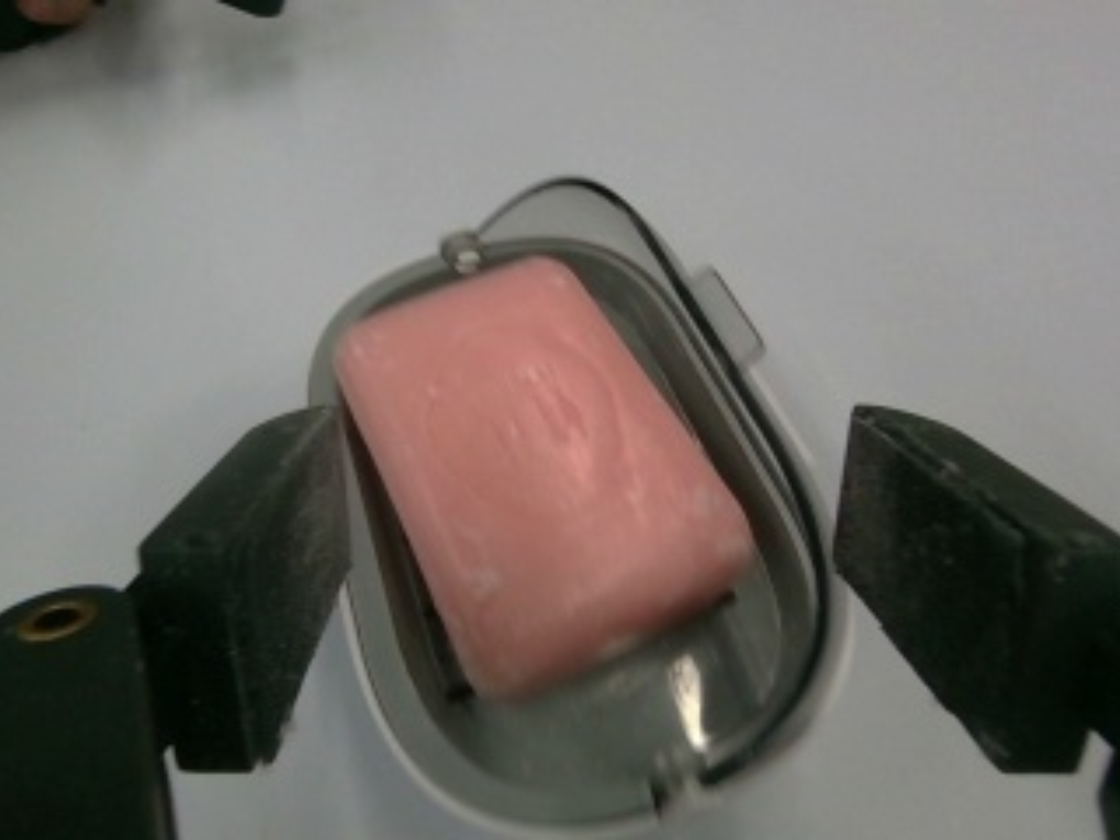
Operator: Determine whether the pink soap at pixel (547, 463) is narrower than 2.3 centimetres.
Robot: No.
Operator: Where in the image do you see a glossy plastic dish, and how far from the camera (in centimetres)?
Robot: (775, 509), 13.6 centimetres
